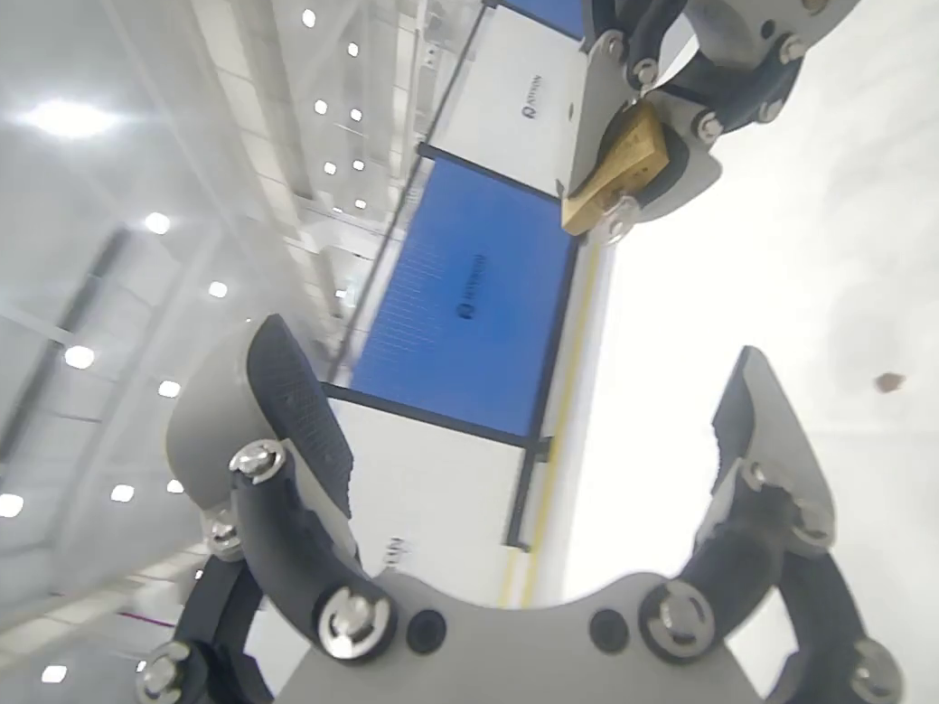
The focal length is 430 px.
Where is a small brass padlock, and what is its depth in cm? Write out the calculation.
Position in the image: (619, 166)
Edge pixels: (576, 235), (659, 119)
Size in the image = √((659 - 576)² + (235 - 119)²) = 143 px
Actual size ≈ 4.8 cm
Depth = focal length × actual size / size in the image = 430 × 4.8 / 143 = 14.4 cm
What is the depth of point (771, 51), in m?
0.13
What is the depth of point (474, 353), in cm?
226.3
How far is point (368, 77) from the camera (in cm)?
536.2
